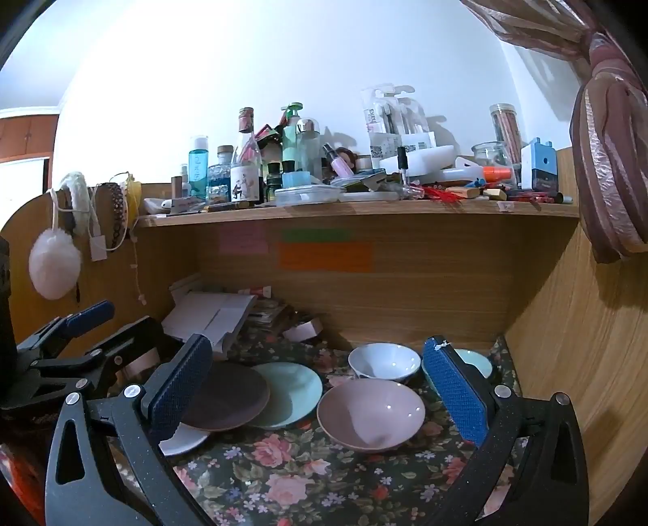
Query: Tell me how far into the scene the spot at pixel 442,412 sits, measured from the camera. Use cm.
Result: About 34 centimetres.
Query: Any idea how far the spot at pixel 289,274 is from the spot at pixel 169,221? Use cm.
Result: About 29 centimetres.
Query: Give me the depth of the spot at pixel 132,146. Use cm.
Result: About 67 centimetres.
